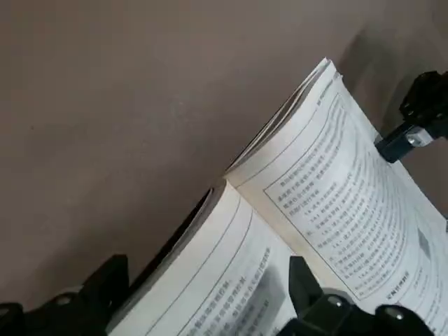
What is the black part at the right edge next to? A page of the open book.
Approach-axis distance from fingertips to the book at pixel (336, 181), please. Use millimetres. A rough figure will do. around 42 mm
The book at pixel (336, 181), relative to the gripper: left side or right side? right
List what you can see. I can see an open book, several black mechanical parts and a plain brownish-grey surface.
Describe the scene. An open book with printed pages lies at an angle against a plain brownish-grey background. Black gripper-like parts show at the bottom and right edges of the photo. The print is too blurry to read clearly.
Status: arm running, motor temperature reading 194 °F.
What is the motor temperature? The motor temperature is 194 °F.
